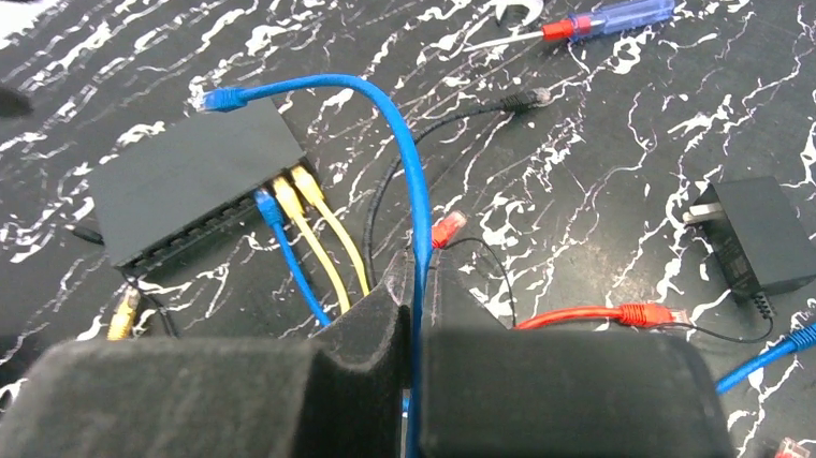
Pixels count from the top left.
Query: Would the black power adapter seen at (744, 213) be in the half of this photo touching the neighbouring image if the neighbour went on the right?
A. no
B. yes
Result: B
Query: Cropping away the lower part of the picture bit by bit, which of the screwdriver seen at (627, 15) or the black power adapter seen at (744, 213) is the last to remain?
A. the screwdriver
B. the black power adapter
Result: A
